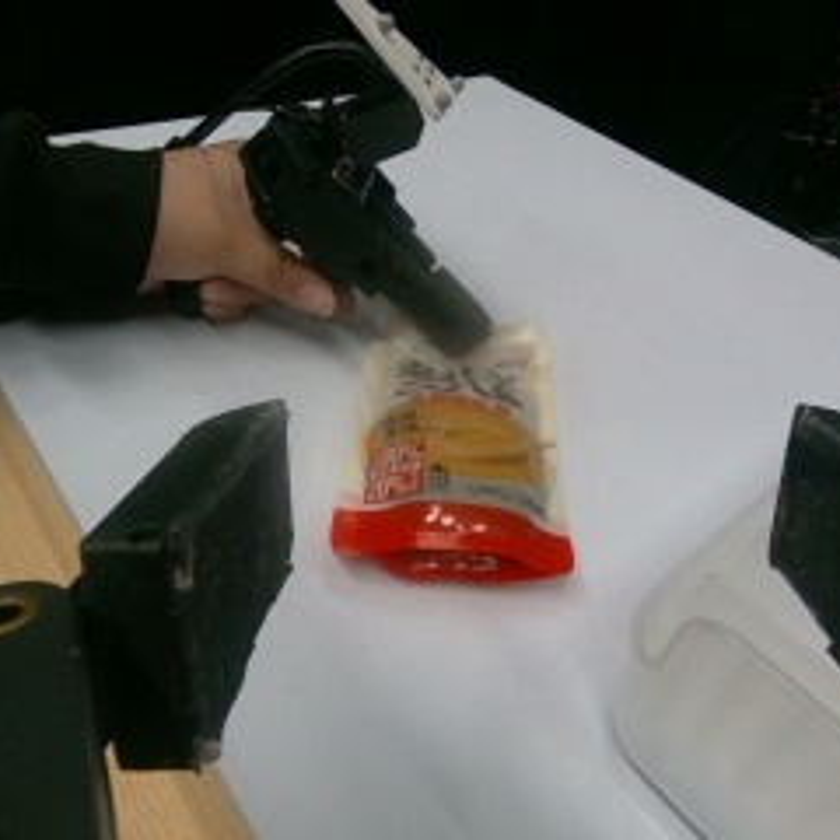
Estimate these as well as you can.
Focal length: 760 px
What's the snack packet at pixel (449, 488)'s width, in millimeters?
about 85 millimeters
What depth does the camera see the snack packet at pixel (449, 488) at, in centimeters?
about 29.1 centimeters
